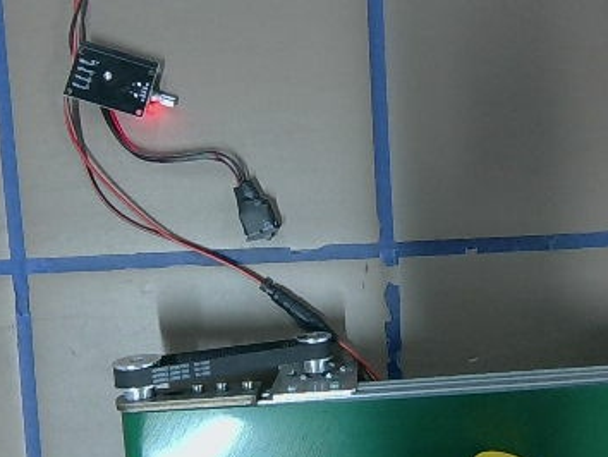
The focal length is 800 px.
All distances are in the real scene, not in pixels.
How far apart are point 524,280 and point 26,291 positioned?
321mm

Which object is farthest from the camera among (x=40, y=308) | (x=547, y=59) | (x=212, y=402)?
(x=40, y=308)

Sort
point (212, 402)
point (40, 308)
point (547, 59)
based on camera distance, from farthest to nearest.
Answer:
point (40, 308) → point (547, 59) → point (212, 402)

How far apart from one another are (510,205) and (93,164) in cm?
26.7

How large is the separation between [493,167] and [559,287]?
0.09 meters

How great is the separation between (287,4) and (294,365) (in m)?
0.22

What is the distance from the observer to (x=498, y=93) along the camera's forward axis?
0.49 m

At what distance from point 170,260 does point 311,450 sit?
15.4cm

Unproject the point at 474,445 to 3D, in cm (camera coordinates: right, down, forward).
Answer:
(9.5, 12.1, 44.2)

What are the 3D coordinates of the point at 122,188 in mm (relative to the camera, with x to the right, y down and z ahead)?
(-116, -26, 516)

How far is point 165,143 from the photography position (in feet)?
1.68

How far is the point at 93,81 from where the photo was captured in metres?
0.49

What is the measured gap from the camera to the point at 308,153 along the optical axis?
50.5 cm

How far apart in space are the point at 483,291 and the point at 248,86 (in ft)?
0.65

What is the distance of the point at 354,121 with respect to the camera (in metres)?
0.50

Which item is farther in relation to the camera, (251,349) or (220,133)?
(220,133)

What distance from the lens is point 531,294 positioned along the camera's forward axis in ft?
1.65

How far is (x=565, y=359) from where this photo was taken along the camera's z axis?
19.94 inches

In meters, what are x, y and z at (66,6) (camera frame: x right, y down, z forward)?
(-0.149, -0.140, 0.506)

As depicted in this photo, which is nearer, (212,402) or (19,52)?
(212,402)

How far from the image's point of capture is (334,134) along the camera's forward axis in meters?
0.50

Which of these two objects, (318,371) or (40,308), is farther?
(40,308)

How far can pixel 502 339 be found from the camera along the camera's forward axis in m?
0.51
